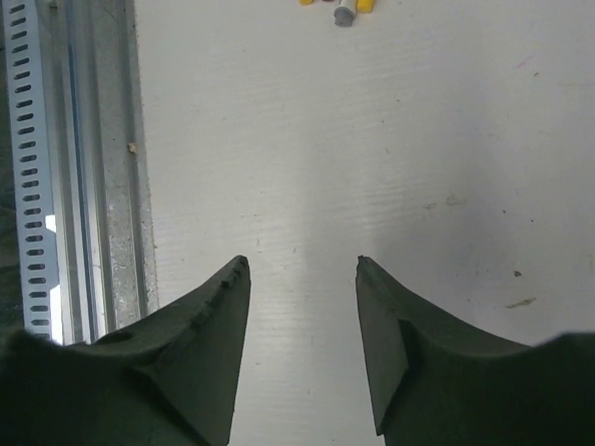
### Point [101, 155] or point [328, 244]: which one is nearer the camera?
point [328, 244]

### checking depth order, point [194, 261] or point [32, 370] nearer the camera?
point [32, 370]

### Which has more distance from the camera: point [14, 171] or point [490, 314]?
point [14, 171]

